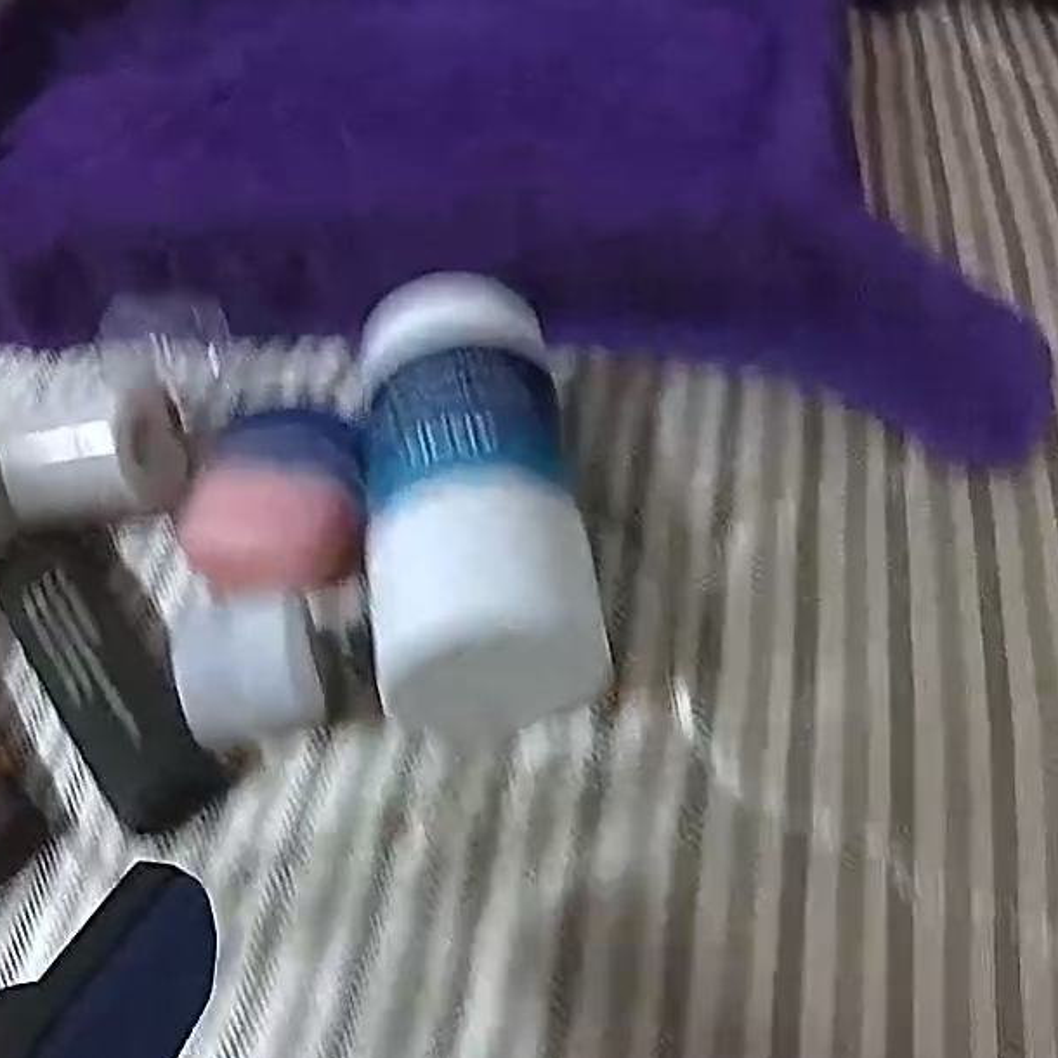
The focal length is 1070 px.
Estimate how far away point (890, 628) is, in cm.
17.7
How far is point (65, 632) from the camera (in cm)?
17.7
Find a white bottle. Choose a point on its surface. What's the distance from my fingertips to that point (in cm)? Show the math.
Where the fingertips would meet: at (677, 861), depth ≈ 12.9 cm
White bottle: at (488, 630), depth ≈ 14.8 cm
Ahead = object depth − fingertip depth = 14.8 − 12.9 = 1.9 cm
Right of the fingertips ≈ -2.6 cm
Down from the fingertips ≈ -2.8 cm
Total distance = √(ahead² + right² + down²) = √(1.9² + (-2.6)² + (-2.8)²) = 4.3 cm
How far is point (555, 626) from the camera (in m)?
0.151
